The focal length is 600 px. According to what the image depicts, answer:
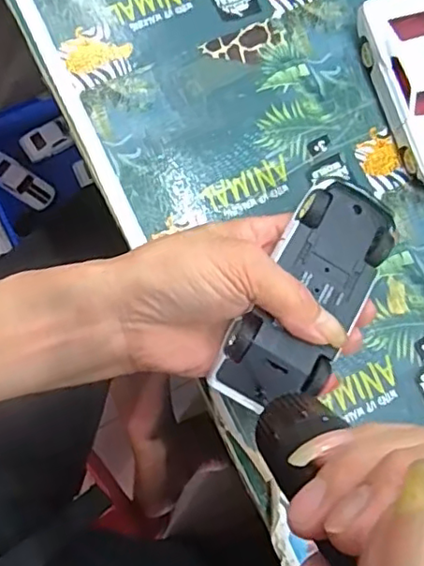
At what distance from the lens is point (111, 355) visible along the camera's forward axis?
291mm

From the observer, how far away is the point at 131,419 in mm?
825

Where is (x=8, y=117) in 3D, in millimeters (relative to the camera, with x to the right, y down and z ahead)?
(-364, -298, 1060)

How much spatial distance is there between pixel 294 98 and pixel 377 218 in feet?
0.378

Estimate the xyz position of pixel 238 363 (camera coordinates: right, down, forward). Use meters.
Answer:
(0.013, 0.039, 0.299)

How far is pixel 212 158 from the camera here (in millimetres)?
375

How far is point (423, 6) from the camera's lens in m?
0.373

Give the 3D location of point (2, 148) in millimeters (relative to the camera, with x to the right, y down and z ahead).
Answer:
(-383, -248, 1084)

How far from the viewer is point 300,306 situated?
285 mm

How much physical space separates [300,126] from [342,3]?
0.097 metres

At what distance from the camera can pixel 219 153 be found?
37.6 centimetres

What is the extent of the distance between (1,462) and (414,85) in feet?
1.353

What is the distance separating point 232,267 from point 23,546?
0.300 metres

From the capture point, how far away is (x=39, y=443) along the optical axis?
536 millimetres

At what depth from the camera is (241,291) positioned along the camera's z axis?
0.274 metres

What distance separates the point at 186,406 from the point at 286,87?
766 millimetres

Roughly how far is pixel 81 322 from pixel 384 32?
256 millimetres

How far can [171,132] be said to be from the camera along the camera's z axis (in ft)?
1.236
